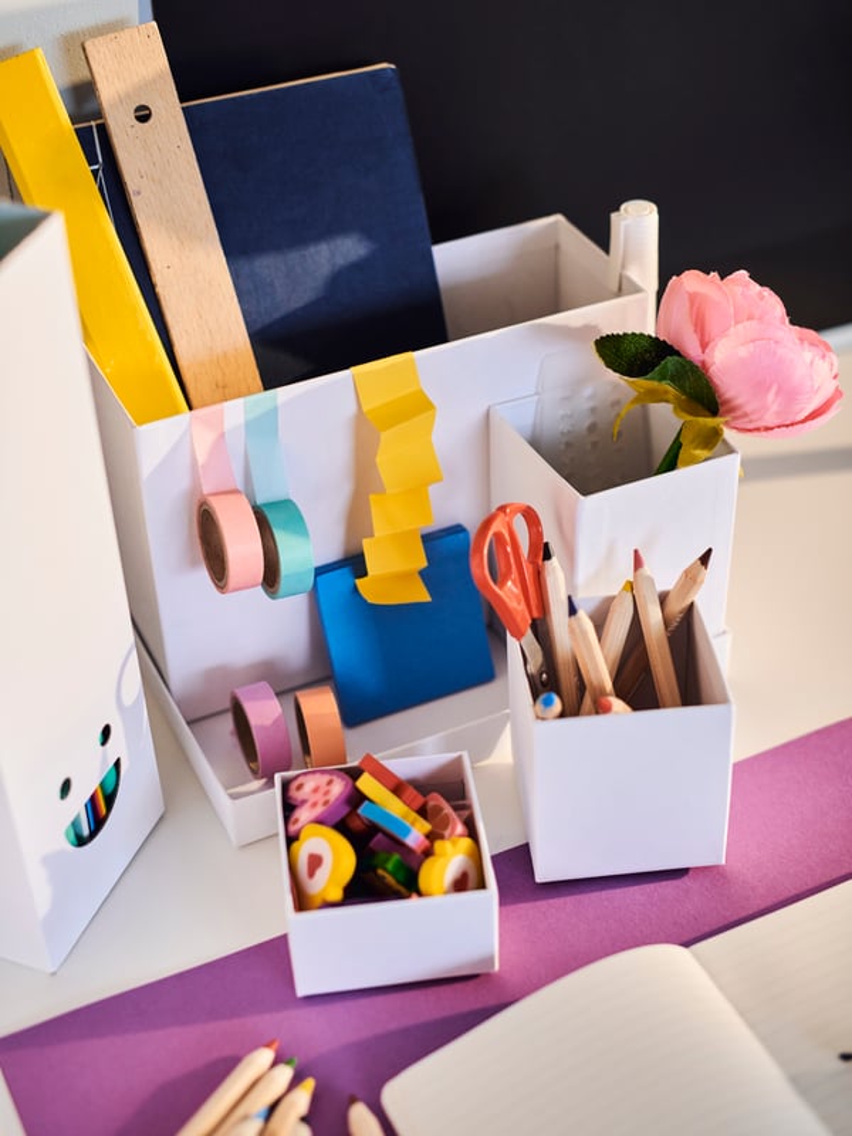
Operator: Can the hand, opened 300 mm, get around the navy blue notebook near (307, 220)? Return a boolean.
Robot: True
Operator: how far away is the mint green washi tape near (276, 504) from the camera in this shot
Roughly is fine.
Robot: 1151 mm.
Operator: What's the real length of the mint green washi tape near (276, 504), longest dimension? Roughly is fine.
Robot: 104 mm.
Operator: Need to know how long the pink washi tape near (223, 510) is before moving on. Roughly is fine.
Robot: 94 mm.
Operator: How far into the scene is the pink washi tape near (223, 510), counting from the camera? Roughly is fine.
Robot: 1120 mm.
